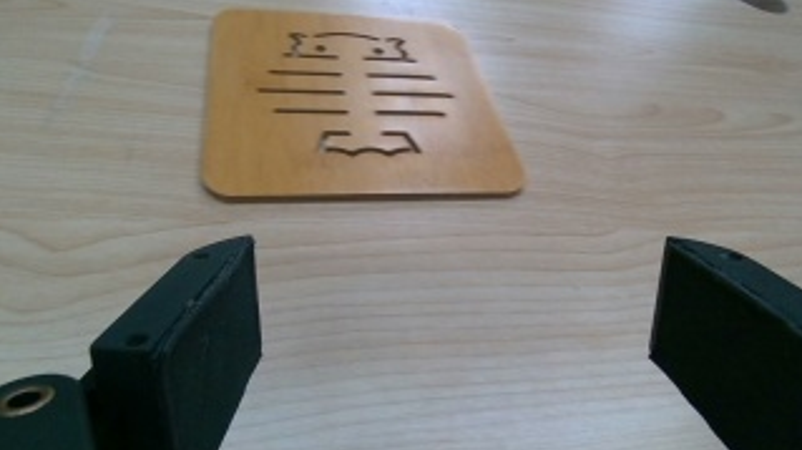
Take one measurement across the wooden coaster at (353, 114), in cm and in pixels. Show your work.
Physical span: about 13.7 cm
Edge pixels: (209, 104), (491, 104)
Span in pixels = 491 - 209 = 282 px
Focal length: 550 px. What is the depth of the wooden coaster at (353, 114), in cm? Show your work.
Depth = focal length * physical span / span in pixels = 550 * 13.7 / 282 = 26.7 cm
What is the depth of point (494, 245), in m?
0.226
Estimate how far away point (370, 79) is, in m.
0.278
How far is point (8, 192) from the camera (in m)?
0.202
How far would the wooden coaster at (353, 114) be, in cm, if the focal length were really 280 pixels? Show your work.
Depth = focal length * physical span / span in pixels = 280 * 13.7 / 282 = 13.6 cm
